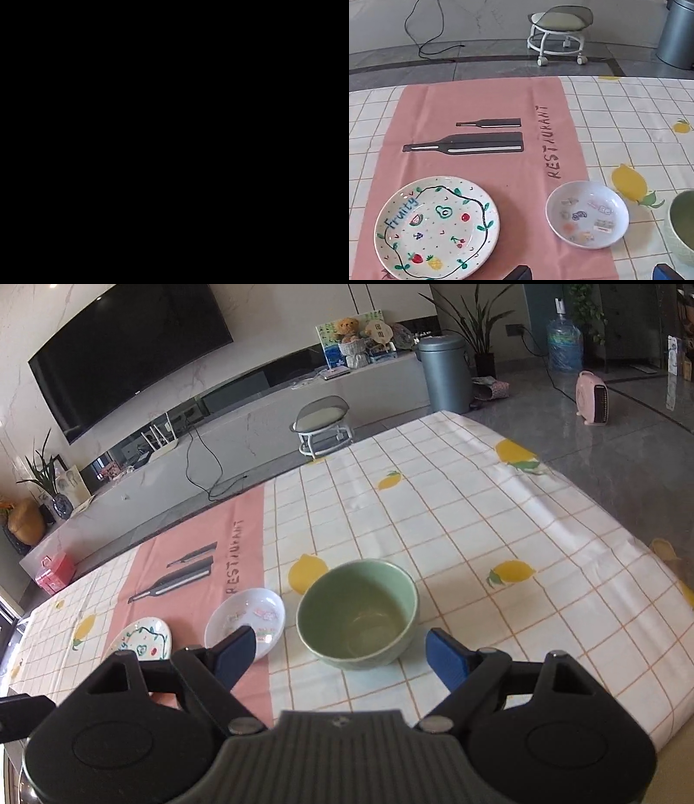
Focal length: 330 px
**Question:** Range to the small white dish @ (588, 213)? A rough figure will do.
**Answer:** about 383 mm

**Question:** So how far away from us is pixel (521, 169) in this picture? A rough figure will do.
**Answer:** about 443 mm

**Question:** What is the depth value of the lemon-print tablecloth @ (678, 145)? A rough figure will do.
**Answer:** about 495 mm

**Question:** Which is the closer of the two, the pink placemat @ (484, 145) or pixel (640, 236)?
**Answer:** pixel (640, 236)

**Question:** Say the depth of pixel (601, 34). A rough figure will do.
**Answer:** about 1758 mm

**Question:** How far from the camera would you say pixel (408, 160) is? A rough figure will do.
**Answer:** about 451 mm

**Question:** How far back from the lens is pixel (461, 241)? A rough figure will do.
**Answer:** about 349 mm

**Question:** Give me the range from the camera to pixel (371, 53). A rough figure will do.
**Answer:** about 1668 mm

